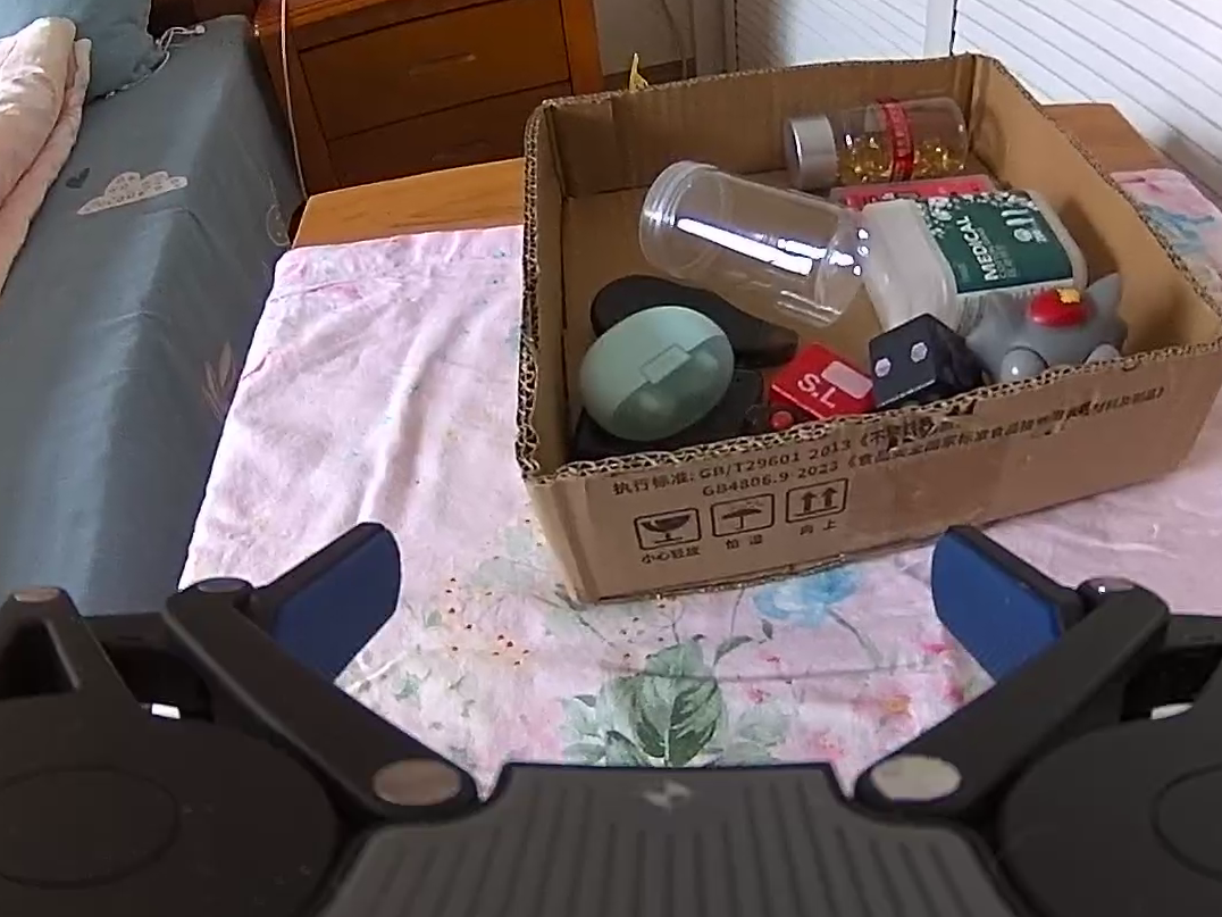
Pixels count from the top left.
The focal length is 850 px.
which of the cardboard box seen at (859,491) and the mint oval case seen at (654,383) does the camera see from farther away mint oval case
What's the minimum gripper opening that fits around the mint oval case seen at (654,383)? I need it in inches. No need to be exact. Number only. 2
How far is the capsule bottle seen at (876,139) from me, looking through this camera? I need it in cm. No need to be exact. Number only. 42
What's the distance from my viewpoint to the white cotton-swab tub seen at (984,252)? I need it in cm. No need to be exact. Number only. 32
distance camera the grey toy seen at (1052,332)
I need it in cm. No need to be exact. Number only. 26
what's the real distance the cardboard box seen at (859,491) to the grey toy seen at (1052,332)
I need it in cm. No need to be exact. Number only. 8
